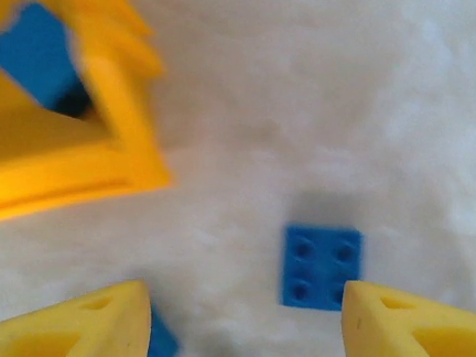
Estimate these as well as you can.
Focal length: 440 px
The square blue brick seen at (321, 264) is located 8 cm from the end effector's fingertips.
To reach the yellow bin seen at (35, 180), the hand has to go left.
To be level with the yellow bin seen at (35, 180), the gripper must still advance 8 cm.
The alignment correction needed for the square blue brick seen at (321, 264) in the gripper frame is 3 cm to the right and 5 cm down.
